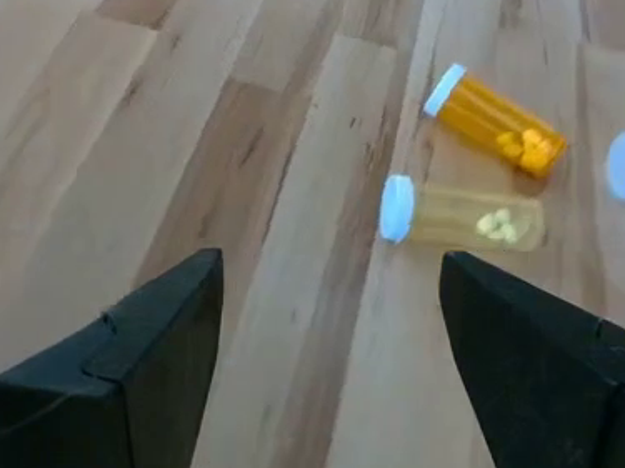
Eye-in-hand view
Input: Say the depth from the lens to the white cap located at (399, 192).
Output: 8.5 in
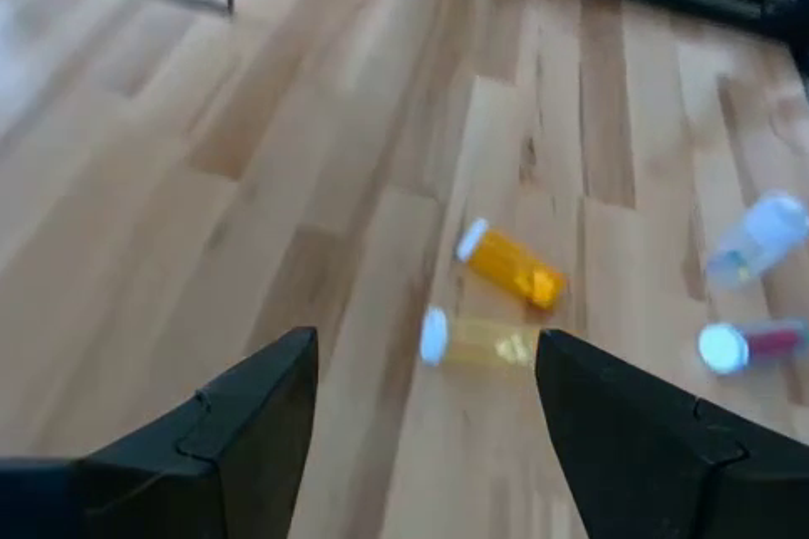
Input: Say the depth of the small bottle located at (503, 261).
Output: 12.6 in
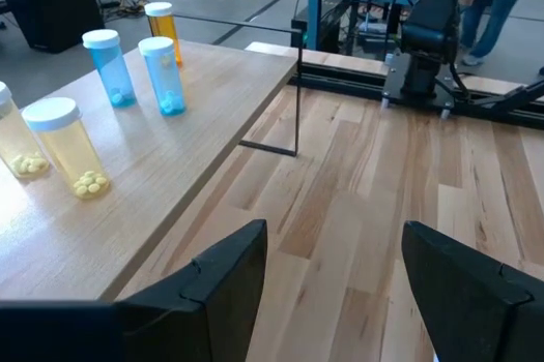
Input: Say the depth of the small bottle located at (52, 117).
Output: 7.2 in
